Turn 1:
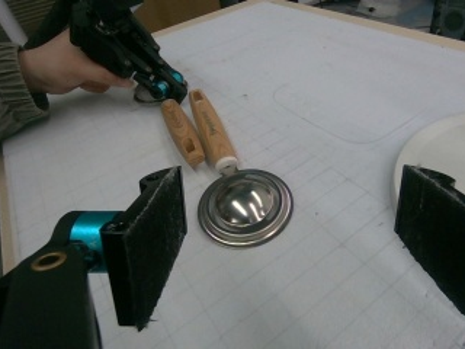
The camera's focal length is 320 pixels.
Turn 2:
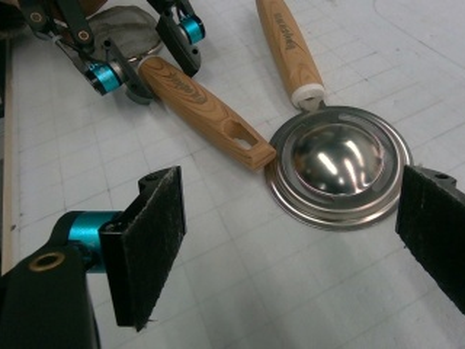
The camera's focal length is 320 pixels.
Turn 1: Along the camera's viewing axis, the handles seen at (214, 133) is 29 centimetres out.
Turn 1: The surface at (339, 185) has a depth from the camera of 24 centimetres.
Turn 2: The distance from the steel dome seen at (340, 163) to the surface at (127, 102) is 15 centimetres.
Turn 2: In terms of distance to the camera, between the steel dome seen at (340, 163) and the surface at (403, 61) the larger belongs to the surface at (403, 61).
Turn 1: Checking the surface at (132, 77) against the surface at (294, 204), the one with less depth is the surface at (294, 204).
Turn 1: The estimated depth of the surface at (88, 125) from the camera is 39 centimetres.
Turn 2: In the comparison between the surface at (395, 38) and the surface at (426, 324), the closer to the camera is the surface at (426, 324).
